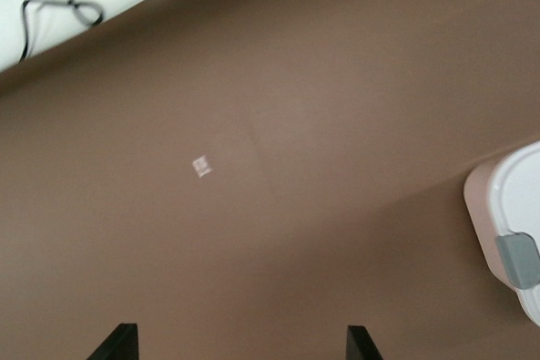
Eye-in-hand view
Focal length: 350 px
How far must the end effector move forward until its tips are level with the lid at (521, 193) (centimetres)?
Around 23.1 cm
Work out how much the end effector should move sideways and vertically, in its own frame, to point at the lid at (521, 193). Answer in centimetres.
Right: 29.4 cm; up: 4.9 cm
